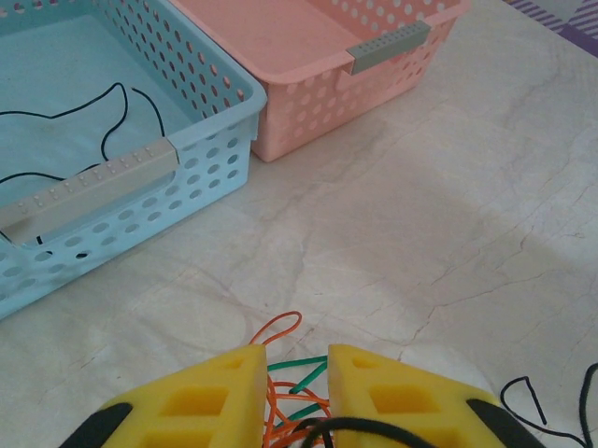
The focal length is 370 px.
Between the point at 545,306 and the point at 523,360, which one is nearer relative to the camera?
the point at 523,360

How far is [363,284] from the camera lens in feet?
0.789

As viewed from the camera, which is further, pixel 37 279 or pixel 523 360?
pixel 523 360

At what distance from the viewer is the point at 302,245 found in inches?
9.89

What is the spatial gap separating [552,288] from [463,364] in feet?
0.309

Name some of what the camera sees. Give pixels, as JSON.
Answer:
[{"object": "green strand", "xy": [310, 377]}, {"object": "orange strand", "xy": [283, 332]}]

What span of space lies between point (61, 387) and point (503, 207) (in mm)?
320

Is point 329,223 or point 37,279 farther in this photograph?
point 329,223

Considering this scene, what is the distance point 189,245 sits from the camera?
0.796 ft

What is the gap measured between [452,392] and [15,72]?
0.396 m

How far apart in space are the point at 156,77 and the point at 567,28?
0.550m

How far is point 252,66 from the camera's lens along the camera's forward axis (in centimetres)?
21.7

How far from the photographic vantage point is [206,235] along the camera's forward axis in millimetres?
248

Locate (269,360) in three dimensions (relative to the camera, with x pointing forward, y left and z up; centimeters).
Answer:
(20.9, 1.4, -7.7)

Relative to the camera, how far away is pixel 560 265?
264 mm

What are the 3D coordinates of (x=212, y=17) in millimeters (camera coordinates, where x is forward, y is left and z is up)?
(385, 86, 220)

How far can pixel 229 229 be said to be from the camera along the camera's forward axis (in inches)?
9.93

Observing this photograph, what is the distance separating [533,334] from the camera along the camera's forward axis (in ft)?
0.765
